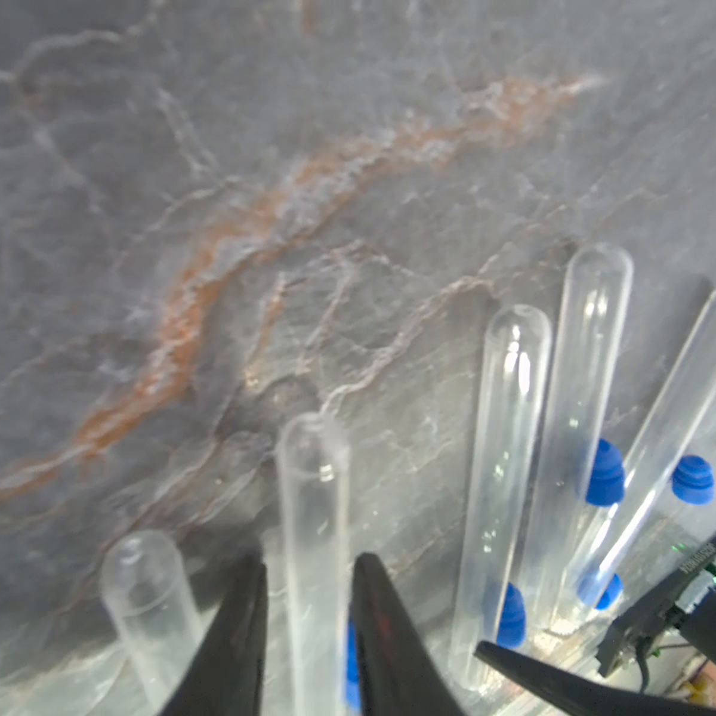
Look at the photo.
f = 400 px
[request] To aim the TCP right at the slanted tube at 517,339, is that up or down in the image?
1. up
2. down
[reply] 1.
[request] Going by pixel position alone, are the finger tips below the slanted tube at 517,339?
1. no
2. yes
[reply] 2.
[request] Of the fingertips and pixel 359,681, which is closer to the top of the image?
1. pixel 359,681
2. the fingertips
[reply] 2.
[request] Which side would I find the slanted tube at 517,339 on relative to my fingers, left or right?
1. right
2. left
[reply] 1.
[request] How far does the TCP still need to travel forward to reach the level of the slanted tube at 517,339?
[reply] 30 millimeters.
